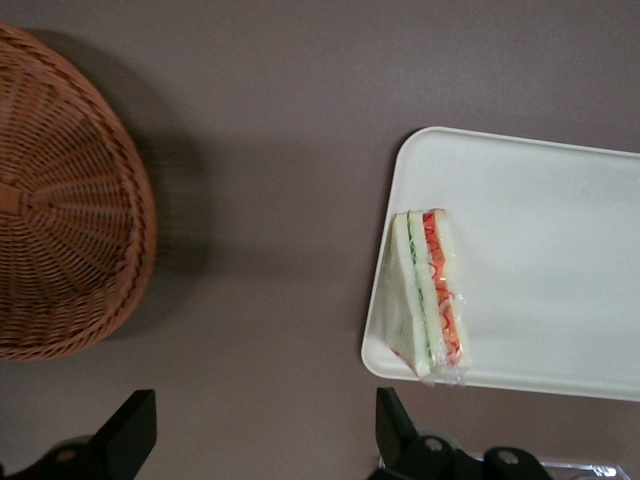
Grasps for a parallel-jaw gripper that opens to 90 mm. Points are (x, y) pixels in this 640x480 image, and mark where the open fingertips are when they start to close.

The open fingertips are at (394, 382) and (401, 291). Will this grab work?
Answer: No

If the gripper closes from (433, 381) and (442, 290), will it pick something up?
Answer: Yes

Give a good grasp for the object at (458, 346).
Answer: [[402, 376], [478, 311]]

